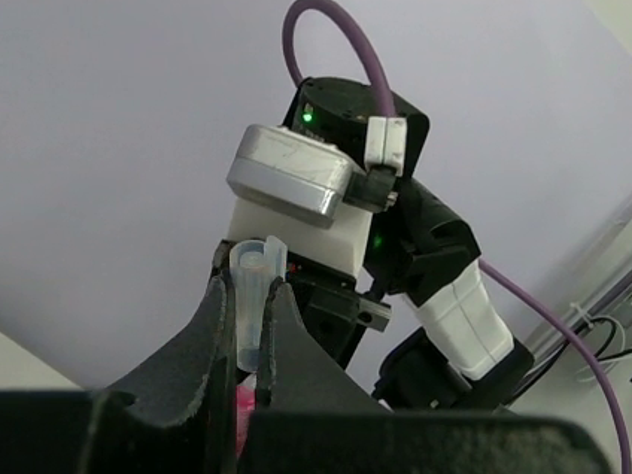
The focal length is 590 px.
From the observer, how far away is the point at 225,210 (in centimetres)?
81.7

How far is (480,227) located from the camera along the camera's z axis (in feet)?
2.893

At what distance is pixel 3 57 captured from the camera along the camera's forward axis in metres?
0.731

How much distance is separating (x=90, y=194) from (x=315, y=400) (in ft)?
2.569

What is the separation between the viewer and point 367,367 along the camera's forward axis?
902mm

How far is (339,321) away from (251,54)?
23.81 inches

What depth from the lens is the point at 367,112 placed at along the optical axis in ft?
0.917

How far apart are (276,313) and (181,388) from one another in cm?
3.8

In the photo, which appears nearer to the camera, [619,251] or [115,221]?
[115,221]

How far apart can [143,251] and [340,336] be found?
63.9cm

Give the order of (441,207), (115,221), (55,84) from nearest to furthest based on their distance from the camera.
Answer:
1. (441,207)
2. (55,84)
3. (115,221)

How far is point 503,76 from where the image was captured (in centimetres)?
82.0

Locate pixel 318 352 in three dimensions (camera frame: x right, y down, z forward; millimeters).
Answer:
(0, 19, 97)

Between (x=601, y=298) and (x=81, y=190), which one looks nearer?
(x=81, y=190)

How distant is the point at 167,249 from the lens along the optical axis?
824mm

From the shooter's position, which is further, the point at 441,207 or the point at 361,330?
the point at 441,207

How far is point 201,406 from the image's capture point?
0.233ft

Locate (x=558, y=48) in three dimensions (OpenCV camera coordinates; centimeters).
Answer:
(33.5, -26.2, 82.0)

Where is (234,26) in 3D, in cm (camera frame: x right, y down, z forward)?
(-10.7, -27.6, 75.2)

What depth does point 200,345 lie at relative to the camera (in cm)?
9.7

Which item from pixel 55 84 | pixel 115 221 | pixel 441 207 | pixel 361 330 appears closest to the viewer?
pixel 361 330

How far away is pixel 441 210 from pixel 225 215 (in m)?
0.495

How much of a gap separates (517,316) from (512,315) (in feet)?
0.034
